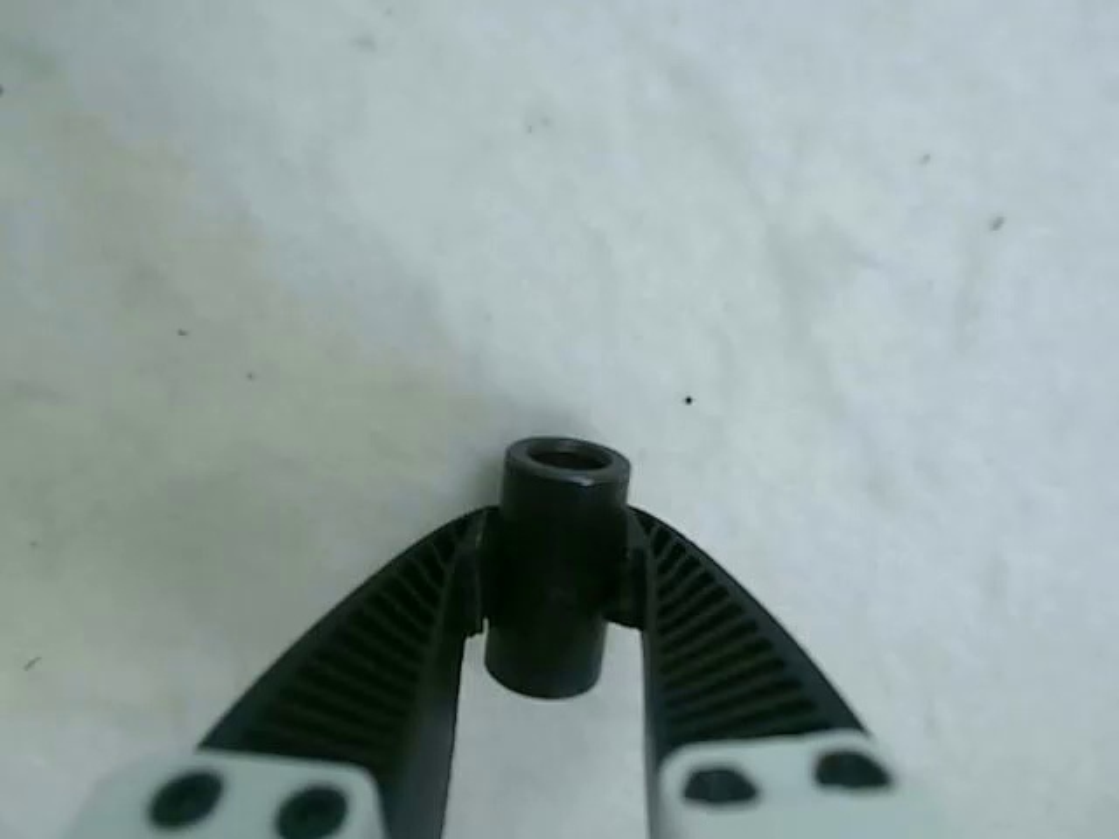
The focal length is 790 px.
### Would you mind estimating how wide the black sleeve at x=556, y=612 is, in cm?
2.2 cm

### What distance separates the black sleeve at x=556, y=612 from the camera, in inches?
4.4 in

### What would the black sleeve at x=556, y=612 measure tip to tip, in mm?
38 mm

